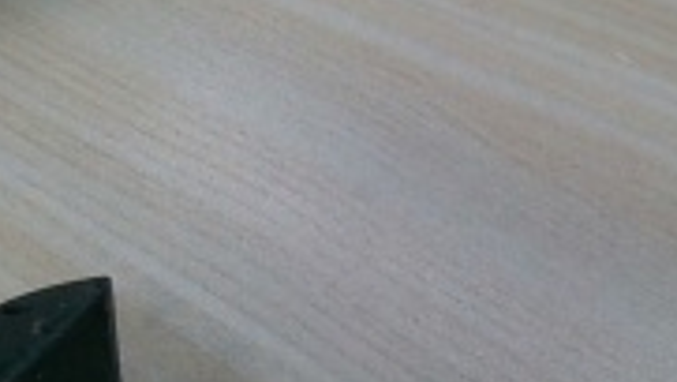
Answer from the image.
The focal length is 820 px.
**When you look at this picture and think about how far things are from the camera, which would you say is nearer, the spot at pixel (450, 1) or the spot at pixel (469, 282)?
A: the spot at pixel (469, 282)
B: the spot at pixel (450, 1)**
A

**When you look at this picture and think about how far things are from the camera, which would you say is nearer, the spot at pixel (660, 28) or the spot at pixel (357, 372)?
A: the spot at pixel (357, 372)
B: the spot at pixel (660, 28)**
A

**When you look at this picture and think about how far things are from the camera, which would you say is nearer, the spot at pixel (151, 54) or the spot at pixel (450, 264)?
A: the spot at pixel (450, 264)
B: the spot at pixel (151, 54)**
A

